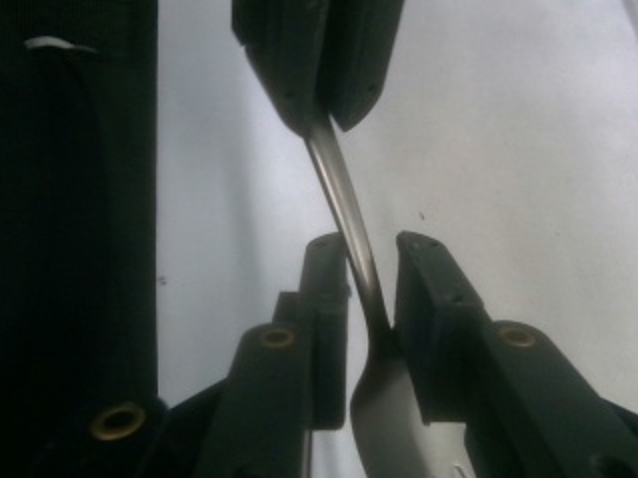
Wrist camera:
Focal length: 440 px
How far is the surface at [299, 251] from me, looking through this camera?
a. 15.6cm
b. 8.2cm
a

I'm trying to tell which is farther from the camera, the surface at [9, 69] or the surface at [307, 97].
a. the surface at [9, 69]
b. the surface at [307, 97]
a

Under 8.9cm from the camera, the surface at [483, 221]?
a. No
b. Yes
a

